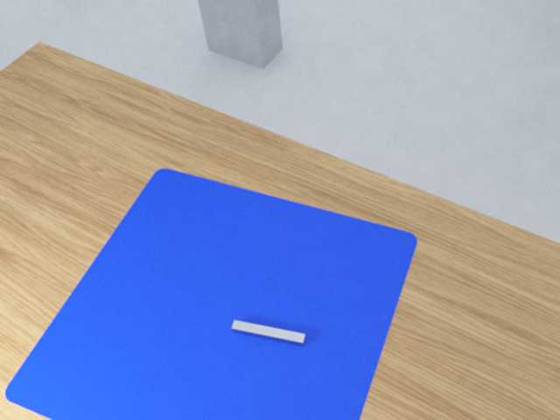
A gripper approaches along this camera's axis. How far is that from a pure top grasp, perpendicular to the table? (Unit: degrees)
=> 39°
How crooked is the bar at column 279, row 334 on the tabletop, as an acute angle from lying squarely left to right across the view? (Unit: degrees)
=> 15°
